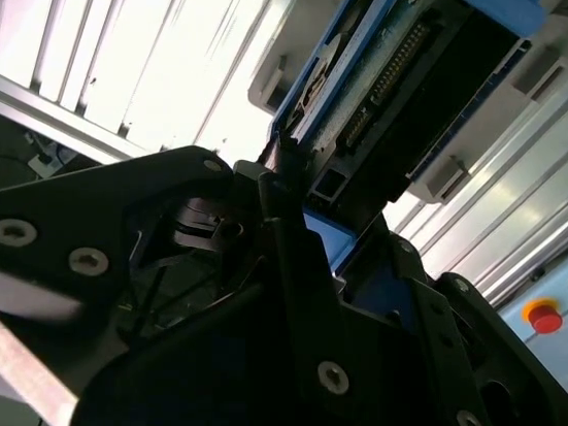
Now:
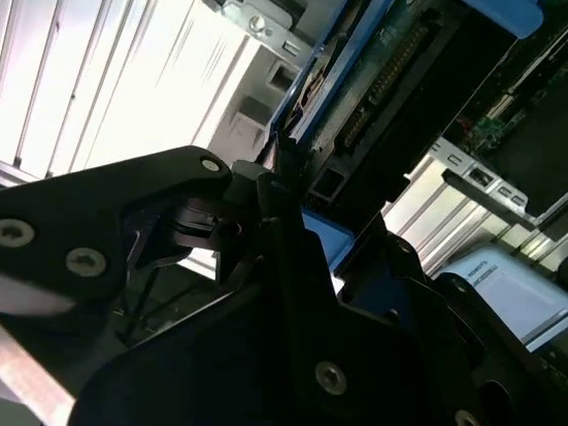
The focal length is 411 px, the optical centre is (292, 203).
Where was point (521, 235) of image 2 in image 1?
out of view
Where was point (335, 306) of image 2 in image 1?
on the gripper
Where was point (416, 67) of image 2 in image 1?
on the gripper
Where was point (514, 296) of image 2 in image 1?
out of view
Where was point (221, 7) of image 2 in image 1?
out of view
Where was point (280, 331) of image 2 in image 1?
on the gripper
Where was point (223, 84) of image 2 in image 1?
out of view
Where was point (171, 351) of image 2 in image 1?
on the gripper
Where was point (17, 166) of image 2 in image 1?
out of view
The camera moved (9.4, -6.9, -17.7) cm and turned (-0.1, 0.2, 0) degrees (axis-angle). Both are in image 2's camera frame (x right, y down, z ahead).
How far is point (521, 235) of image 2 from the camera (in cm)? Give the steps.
Match in image 1: out of view, so can't triangulate
Depth by eye ≈ 56.2 cm
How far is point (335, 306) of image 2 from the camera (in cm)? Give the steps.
Match in image 1: it moves with the camera, so can't triangulate
Depth by eye ≈ 8.0 cm
